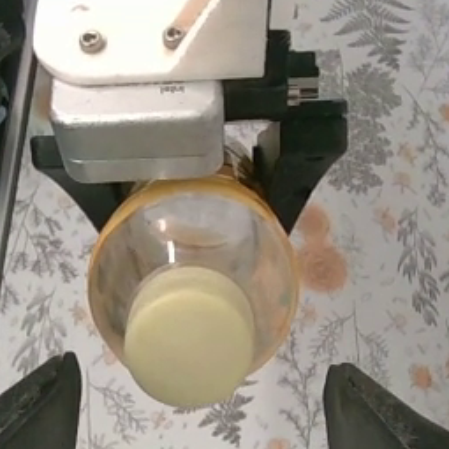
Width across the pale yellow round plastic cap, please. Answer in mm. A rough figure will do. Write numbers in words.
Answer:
twenty-nine millimetres
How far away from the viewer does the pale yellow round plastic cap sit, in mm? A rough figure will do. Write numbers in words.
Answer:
one hundred fifty-four millimetres
